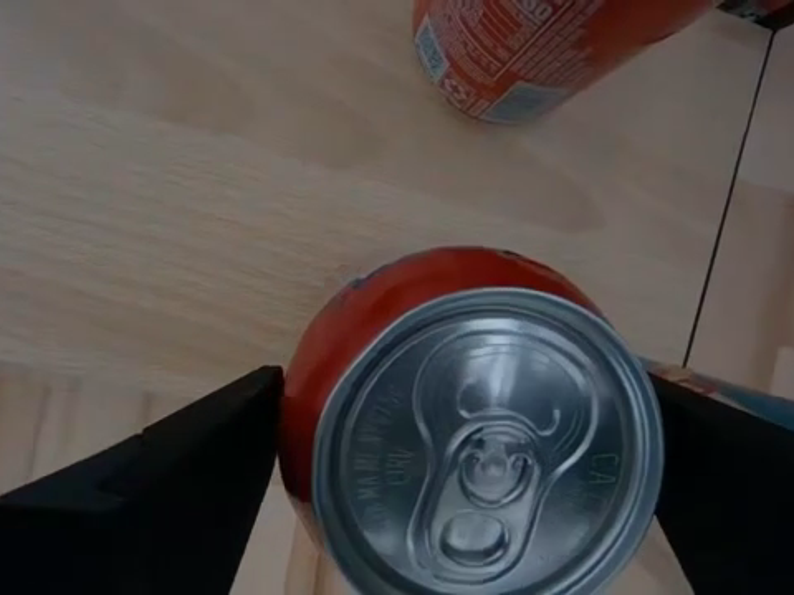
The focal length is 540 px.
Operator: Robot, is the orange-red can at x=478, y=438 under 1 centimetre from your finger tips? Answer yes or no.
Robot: No.
